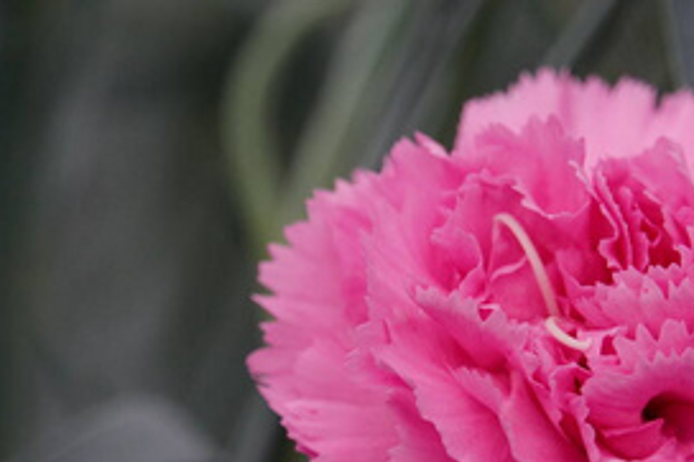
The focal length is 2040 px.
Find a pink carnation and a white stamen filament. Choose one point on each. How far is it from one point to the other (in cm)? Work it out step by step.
Pink carnation: at (608, 373), depth ≈ 14.2 cm
White stamen filament: at (542, 282), depth ≈ 15.1 cm
Gap across the image ≈ 0.8 cm
Depth gap = 15.1 - 14.2 = 0.9 cm
Total distance = √(gap across the image² + depth gap²) = √(0.8² + 0.9²) = 1.2 cm
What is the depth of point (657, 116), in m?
0.17
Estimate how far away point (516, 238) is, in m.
0.15
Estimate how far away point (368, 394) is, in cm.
14.7
